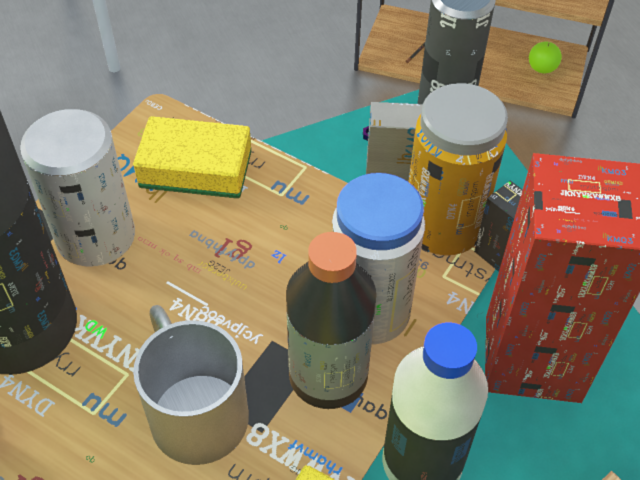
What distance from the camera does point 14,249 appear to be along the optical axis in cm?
59.0

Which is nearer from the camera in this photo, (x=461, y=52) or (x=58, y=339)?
(x=58, y=339)

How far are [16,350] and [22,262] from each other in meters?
0.091

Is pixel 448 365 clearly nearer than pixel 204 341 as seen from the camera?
Yes

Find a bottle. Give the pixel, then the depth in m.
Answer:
(435, 407), 0.538 m

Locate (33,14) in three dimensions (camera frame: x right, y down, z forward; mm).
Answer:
(-725, -571, 2307)

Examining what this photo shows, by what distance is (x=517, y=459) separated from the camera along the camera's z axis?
65.2 cm

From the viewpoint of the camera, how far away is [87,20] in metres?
2.294

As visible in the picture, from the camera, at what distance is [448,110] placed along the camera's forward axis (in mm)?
665

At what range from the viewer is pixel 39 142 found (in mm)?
664

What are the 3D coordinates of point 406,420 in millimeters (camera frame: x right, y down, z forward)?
(53, 110, 557)

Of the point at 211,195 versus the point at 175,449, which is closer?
the point at 175,449

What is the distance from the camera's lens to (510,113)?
6.924 feet

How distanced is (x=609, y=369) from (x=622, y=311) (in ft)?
0.440

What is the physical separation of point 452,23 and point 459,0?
0.79 inches

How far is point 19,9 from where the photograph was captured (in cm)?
231.8

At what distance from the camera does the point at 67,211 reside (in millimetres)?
684

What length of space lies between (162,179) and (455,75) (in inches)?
10.59
